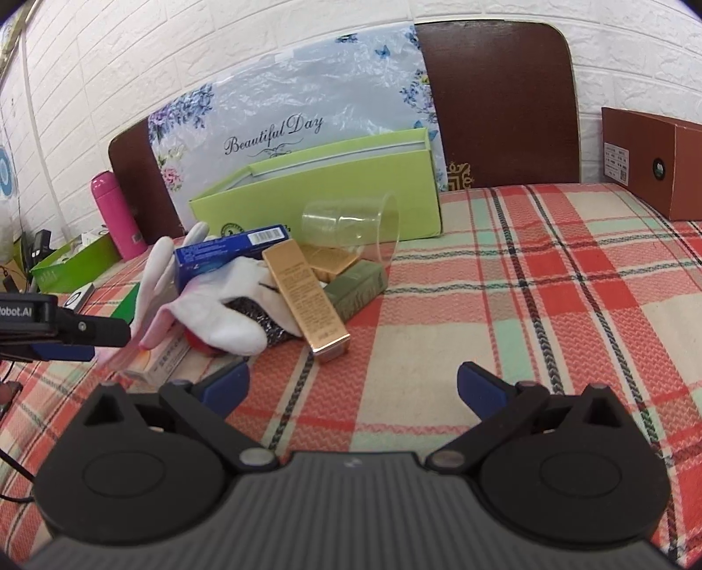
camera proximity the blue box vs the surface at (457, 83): The blue box
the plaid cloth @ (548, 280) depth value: 22.5 cm
